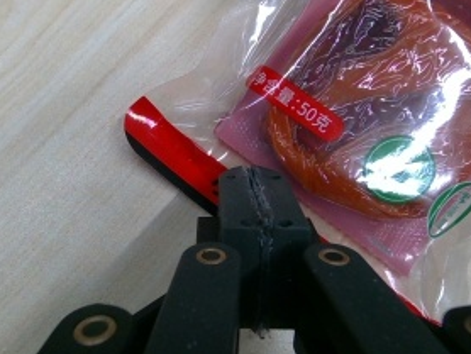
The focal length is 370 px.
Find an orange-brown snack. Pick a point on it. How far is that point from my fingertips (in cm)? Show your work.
Where the fingertips would meet: at (248, 198), depth ≈ 11.4 cm
Orange-brown snack: at (387, 63), depth ≈ 9.7 cm
Ahead = object depth - fingertip depth = 9.7 - 11.4 = -1.7 cm
Right of the fingertips ≈ 3.5 cm
Down from the fingertips ≈ -3.7 cm
Distance = √(ahead² + right² + down²) = √((-1.7)² + 3.5² + (-3.7)²) = 5.4 cm
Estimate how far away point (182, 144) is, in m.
0.104
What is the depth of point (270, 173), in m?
0.095
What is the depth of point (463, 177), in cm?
9.5
